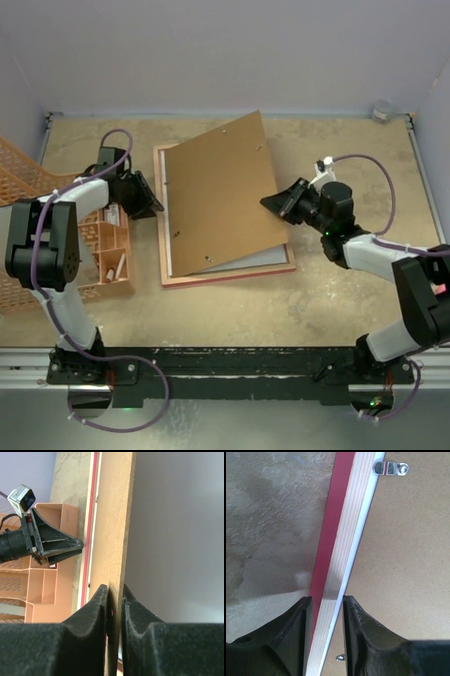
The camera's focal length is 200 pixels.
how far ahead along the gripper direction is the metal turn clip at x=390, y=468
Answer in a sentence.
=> Moving straight along its axis, the tool tip reaches the level of the metal turn clip at x=390, y=468 after 5.9 centimeters.
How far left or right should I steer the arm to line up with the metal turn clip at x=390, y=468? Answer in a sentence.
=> The horizontal offset in the image from the tool tip to the metal turn clip at x=390, y=468 is 4.3 centimeters to the right.
